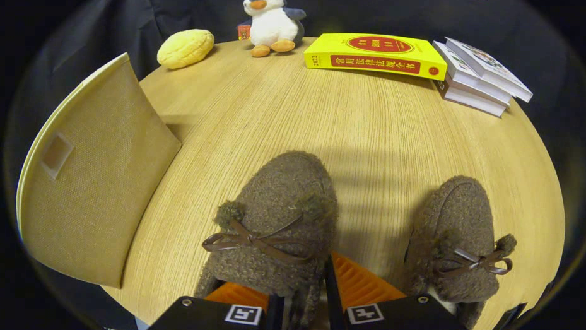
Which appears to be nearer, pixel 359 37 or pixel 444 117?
pixel 444 117

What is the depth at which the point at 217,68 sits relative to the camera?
0.43m

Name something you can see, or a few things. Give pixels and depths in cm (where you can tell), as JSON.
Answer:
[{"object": "wooden counter", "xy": [380, 137], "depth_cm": 24.3}, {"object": "matching slipper", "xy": [458, 238], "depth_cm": 9.8}, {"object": "beige fabric storage box", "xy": [89, 181]}]

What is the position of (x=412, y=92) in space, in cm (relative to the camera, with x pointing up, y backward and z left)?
(14.8, -29.9, -20.6)

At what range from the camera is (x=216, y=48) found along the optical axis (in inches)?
21.45

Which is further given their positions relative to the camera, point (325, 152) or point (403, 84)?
point (403, 84)

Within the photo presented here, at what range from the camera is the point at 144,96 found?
7.19 inches

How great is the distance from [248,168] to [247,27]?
44.0 cm

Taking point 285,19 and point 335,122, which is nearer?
point 335,122

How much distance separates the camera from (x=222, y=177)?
232 millimetres

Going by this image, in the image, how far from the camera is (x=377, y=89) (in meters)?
0.31

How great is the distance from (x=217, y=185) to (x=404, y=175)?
212mm

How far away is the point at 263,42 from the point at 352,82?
0.831 feet

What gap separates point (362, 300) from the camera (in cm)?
7.3

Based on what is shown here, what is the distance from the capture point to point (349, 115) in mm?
273

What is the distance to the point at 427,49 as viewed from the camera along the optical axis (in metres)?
0.29

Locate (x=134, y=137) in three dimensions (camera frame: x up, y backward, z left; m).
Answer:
(0.037, -0.181, 0.180)

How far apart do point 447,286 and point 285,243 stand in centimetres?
11.4
